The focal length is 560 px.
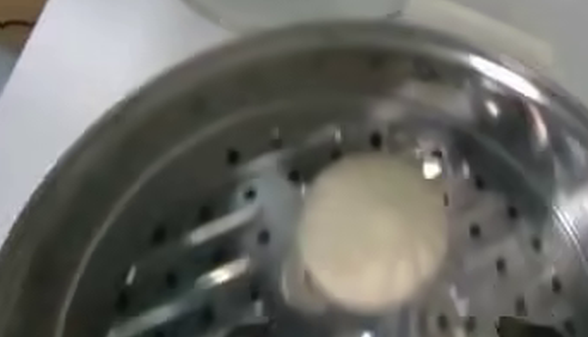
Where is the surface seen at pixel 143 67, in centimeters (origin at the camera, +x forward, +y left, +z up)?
(47.2, 11.8, 8.0)

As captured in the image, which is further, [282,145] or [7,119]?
[7,119]

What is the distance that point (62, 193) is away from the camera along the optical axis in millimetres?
237

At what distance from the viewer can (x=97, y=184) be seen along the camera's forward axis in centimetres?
25.7

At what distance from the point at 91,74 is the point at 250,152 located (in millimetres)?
217

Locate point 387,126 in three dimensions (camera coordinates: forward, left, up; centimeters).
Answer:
(31.0, -5.3, 2.3)

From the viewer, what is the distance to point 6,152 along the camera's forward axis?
452 millimetres

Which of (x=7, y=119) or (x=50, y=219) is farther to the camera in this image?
(x=7, y=119)

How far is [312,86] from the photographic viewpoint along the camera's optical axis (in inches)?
11.56

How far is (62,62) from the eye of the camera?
1.547ft

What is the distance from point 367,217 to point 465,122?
0.081 meters

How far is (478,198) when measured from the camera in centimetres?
30.0

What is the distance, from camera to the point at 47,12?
1.587 feet

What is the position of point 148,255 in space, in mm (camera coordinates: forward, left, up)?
(298, 73, -45)

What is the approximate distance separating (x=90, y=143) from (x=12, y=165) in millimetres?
250

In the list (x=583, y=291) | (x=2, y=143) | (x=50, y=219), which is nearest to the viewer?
(x=50, y=219)

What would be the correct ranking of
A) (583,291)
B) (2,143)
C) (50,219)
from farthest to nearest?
(2,143)
(583,291)
(50,219)

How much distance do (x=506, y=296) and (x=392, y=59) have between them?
0.138 meters

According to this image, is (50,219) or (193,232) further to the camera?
(193,232)

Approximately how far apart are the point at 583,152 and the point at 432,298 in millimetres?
106

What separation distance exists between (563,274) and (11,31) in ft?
4.207

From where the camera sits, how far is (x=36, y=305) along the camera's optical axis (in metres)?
0.251

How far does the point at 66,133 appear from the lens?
17.99 inches
